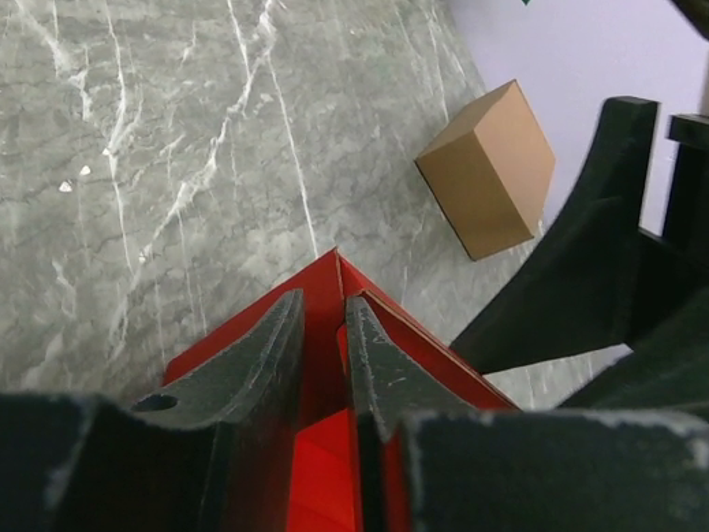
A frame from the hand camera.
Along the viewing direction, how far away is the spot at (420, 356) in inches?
approx. 6.6 inches

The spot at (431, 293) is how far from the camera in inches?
approx. 14.0 inches

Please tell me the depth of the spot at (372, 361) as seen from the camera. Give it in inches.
approx. 3.8 inches

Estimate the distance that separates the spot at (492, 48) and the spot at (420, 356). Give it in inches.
approx. 22.3 inches

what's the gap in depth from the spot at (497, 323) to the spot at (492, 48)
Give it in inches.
approx. 16.8 inches

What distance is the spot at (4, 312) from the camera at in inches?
approx. 6.1 inches

